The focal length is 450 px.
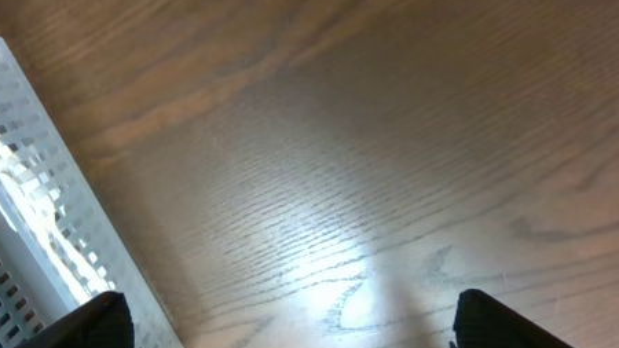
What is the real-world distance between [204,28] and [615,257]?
355 mm

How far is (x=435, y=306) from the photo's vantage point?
14.90 inches

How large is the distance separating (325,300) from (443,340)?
107mm

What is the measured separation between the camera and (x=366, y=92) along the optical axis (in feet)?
1.047

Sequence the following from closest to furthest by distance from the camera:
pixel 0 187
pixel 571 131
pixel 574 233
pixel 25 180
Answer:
pixel 0 187, pixel 25 180, pixel 571 131, pixel 574 233

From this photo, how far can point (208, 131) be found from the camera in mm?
333

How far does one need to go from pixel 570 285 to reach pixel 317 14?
290 millimetres

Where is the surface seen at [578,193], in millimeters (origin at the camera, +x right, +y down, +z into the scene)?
(198, 14, 340)

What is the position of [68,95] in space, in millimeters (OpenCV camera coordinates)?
(-183, -59, 326)

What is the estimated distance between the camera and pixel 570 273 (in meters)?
0.363

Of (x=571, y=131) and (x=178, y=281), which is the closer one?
(x=571, y=131)

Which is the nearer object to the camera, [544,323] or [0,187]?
[0,187]

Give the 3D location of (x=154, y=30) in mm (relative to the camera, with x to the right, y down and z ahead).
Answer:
(-110, -102, 308)

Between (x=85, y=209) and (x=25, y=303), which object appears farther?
(x=25, y=303)

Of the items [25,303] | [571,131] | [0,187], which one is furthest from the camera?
[25,303]

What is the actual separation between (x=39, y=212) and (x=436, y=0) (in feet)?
0.980

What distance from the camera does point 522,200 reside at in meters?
0.343

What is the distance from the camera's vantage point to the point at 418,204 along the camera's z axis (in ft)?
1.139

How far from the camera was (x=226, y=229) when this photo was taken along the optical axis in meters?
0.361

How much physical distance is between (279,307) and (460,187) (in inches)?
7.03

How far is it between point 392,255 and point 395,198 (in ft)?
0.161

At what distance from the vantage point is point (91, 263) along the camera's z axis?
0.317m

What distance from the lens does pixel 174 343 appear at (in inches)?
15.43
